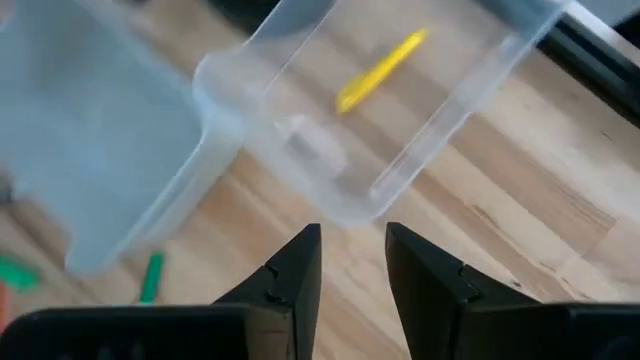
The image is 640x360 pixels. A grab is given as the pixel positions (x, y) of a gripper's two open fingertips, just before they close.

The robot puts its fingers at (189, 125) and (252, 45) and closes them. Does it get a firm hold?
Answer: Yes

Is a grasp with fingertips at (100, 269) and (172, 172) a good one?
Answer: No

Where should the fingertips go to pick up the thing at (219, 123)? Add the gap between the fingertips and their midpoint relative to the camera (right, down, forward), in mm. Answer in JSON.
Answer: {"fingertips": [[150, 186], [232, 190]], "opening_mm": 60, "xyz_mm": [-92, 5, 221]}

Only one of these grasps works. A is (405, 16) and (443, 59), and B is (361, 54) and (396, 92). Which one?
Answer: B

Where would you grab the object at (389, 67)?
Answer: [[368, 55], [396, 86]]

